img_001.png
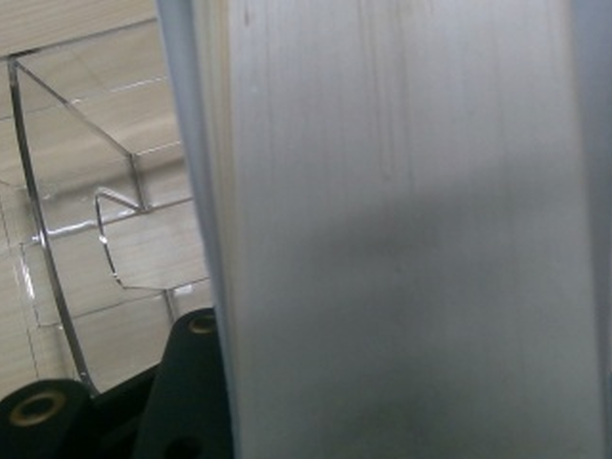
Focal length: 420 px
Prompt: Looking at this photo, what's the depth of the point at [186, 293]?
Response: 278 mm

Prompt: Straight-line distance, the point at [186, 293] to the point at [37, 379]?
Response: 110 mm

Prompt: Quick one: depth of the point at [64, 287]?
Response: 155 mm

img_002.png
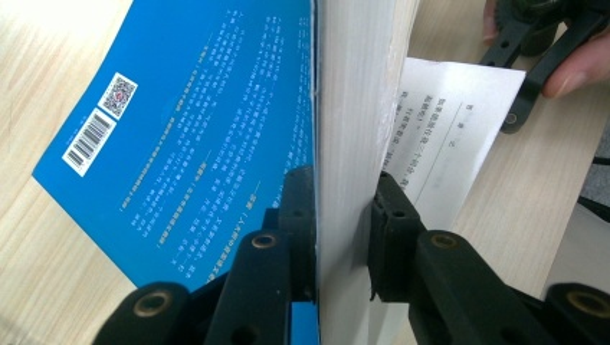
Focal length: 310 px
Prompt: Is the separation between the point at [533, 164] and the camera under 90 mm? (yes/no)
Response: No

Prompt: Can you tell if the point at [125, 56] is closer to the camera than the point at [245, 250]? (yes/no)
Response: No

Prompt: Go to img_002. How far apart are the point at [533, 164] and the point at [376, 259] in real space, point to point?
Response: 200 mm

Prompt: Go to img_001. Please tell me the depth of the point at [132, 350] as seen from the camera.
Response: 273 mm

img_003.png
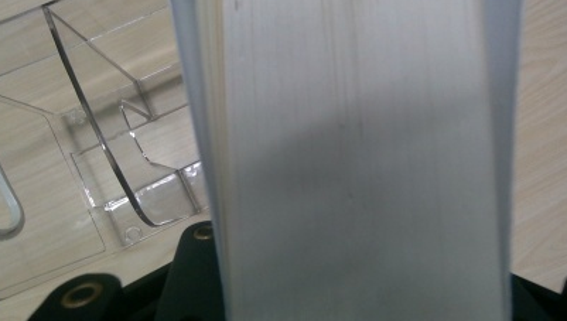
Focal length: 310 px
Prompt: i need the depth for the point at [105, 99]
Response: 297 mm

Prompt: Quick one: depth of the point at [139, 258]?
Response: 289 mm

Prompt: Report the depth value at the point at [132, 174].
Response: 293 mm

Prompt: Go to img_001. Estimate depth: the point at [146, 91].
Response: 296 mm

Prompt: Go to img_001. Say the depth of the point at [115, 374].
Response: 270 mm

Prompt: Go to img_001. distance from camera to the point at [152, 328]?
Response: 275 mm

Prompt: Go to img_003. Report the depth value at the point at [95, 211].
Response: 289 mm

